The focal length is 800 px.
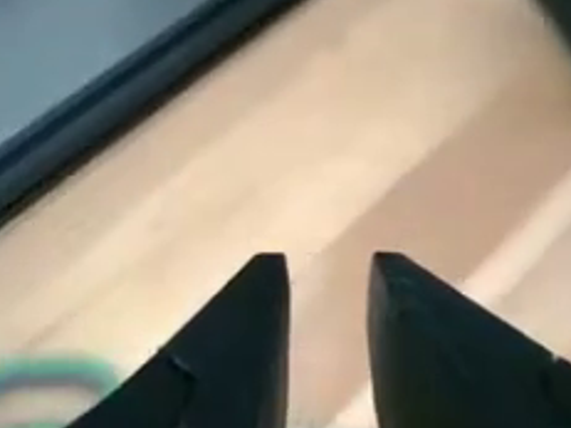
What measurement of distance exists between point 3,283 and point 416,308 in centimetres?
24.6

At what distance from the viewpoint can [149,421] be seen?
2.45 inches

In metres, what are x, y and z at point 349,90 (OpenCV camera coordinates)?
(0.028, -0.055, 0.356)

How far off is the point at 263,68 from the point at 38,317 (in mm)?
149

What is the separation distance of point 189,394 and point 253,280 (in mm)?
30

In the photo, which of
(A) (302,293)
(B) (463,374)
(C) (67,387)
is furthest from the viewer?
(A) (302,293)

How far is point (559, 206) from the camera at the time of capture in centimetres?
32.5

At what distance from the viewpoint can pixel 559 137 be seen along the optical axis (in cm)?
34.4

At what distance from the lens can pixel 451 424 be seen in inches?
2.72

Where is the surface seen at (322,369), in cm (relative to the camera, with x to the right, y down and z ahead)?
(1.2, 5.4, 28.7)

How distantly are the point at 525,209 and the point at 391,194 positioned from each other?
53 mm

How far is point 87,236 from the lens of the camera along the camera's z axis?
1.027ft

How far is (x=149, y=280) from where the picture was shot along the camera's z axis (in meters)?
0.304

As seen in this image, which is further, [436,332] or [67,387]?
[67,387]

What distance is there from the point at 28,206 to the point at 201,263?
0.249 feet

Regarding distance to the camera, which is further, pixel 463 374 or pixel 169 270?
pixel 169 270

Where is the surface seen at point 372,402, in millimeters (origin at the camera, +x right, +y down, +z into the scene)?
(9, 21, 91)

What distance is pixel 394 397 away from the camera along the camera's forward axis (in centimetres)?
8.4

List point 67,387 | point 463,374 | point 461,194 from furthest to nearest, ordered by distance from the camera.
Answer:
point 461,194, point 67,387, point 463,374

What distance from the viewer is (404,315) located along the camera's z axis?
0.287ft

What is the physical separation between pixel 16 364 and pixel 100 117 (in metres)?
0.107

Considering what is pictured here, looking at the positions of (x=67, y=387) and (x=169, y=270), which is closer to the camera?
(x=67, y=387)

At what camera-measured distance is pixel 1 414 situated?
27.4cm
